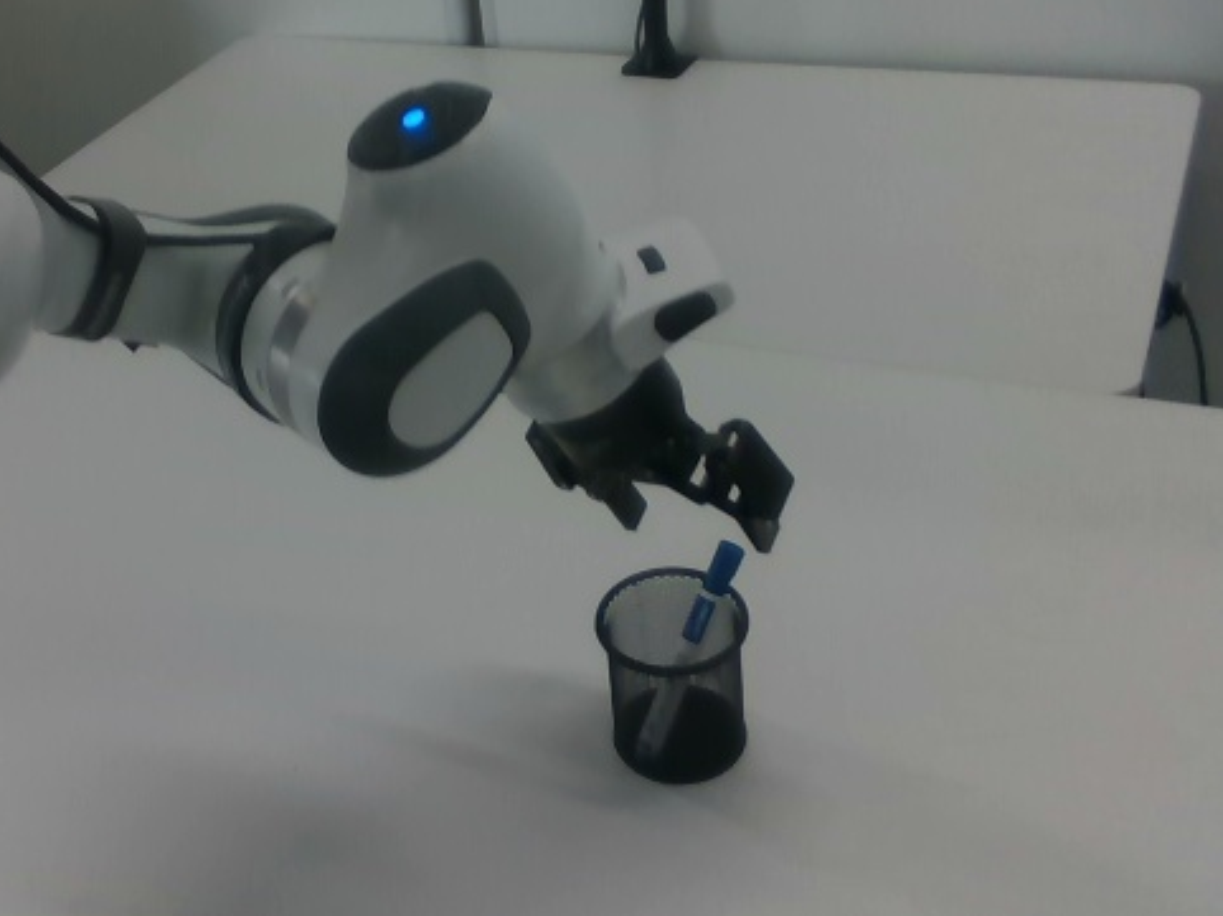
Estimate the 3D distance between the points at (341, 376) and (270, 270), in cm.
8.4
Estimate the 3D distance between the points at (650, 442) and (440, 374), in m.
0.17
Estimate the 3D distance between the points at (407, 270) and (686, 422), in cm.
21.7
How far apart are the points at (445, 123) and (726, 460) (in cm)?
25.1
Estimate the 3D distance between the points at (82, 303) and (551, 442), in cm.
30.6
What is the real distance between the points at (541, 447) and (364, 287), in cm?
24.7
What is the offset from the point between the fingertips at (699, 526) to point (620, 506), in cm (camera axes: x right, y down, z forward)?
-4.6, -1.1, 1.2
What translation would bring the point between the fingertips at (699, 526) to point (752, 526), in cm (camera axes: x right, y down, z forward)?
2.1, -0.5, -5.3
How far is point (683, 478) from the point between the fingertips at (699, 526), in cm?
8.4
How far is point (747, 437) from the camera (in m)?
0.82
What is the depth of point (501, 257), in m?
0.70
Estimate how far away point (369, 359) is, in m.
0.68
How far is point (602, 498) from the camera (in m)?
0.92
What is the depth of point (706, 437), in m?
0.83
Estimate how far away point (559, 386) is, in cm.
76.7
